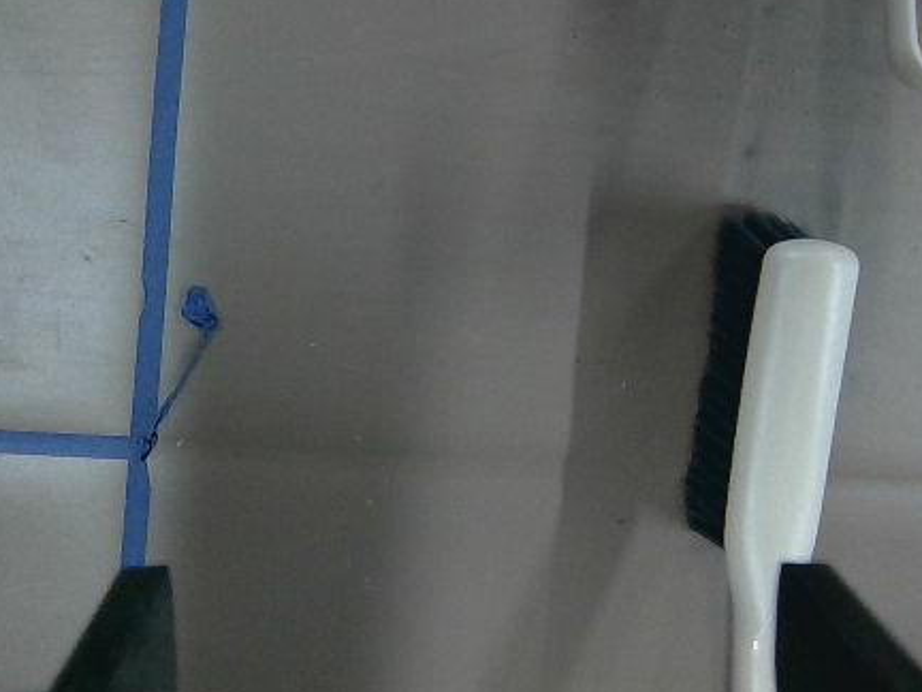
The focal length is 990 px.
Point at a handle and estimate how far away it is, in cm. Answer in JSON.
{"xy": [805, 300], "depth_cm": 37.7}
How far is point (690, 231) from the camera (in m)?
0.43
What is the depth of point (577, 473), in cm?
43.6
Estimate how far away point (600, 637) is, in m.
0.45
